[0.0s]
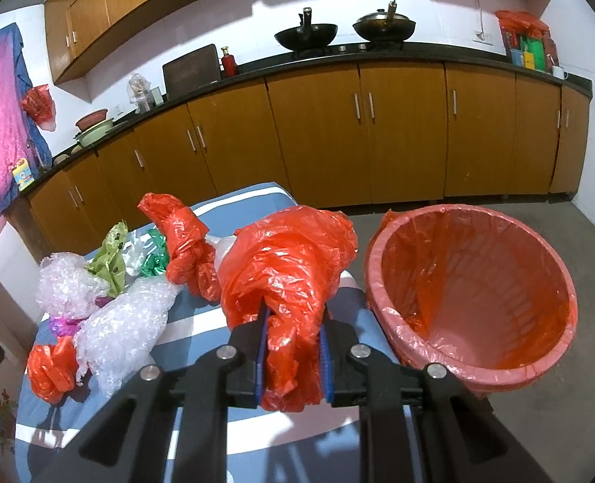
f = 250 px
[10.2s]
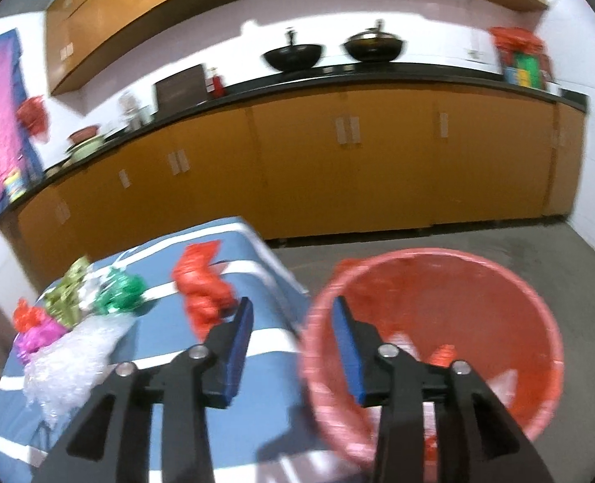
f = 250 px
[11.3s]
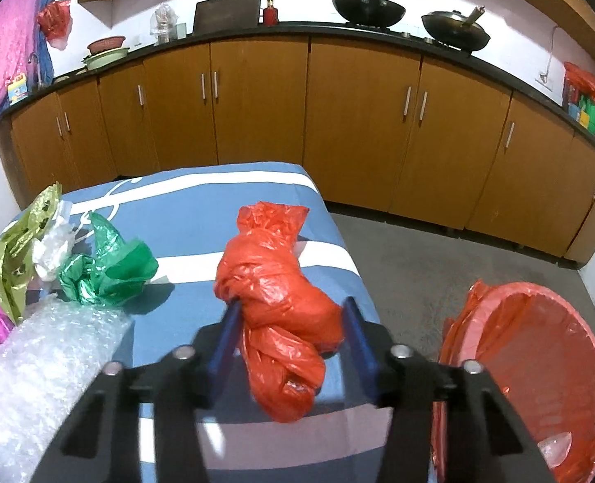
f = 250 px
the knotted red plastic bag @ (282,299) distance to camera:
4.1 in
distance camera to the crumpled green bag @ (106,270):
4.7 in
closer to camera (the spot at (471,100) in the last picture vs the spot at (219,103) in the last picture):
the spot at (471,100) in the last picture
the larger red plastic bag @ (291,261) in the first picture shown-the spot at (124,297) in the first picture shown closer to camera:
the larger red plastic bag @ (291,261) in the first picture shown
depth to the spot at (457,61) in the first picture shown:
26.6 in
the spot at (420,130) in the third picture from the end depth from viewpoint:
35.9 in
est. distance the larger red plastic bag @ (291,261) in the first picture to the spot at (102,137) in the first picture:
62.4 in
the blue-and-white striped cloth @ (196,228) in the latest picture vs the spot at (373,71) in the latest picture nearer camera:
the blue-and-white striped cloth @ (196,228) in the latest picture
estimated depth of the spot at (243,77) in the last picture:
30.2 in
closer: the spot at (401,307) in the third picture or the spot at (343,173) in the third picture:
the spot at (401,307) in the third picture
